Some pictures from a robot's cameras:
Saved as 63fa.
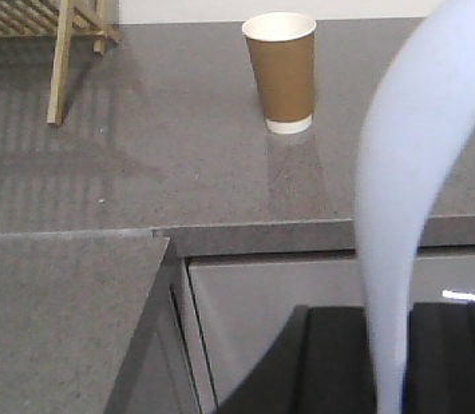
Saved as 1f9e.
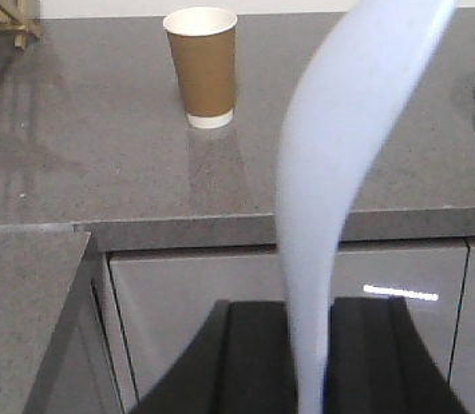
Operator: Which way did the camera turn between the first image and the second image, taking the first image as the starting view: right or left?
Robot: right
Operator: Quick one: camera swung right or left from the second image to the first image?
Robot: left
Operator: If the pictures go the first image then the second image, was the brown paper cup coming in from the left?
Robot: no
